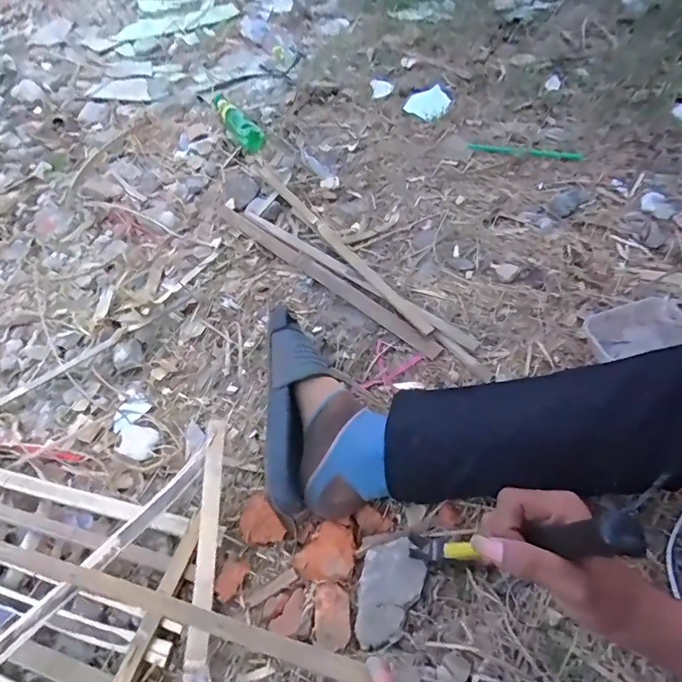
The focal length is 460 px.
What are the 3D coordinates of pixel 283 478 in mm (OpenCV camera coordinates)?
(-61, 146, 492)

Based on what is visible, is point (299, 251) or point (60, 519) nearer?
point (60, 519)

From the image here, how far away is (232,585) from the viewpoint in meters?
0.492

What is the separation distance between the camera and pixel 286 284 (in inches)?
29.95

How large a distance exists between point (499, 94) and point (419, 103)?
7.17 inches

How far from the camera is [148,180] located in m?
0.971

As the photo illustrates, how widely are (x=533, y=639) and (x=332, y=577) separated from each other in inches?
7.65

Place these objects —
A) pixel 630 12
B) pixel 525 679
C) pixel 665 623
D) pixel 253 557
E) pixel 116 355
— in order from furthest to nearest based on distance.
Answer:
pixel 630 12 → pixel 116 355 → pixel 253 557 → pixel 525 679 → pixel 665 623

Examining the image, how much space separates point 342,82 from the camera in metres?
1.153

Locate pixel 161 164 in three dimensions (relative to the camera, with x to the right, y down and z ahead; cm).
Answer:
(-39.0, -38.4, 100.7)

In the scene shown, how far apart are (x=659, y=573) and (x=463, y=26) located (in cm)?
136.4

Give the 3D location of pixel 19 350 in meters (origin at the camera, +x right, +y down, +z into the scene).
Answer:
(-0.510, 0.015, 0.735)

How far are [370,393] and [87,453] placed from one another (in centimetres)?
38.6

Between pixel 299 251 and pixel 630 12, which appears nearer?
pixel 299 251

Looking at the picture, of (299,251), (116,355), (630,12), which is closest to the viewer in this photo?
(116,355)

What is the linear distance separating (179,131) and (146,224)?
332 mm

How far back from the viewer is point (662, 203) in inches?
28.85

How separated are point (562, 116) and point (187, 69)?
0.981 metres

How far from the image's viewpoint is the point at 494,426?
0.453 m

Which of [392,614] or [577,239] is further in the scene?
[577,239]

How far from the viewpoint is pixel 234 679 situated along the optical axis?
44.3 cm

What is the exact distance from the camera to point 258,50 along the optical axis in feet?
4.175

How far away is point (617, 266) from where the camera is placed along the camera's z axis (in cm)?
68.6
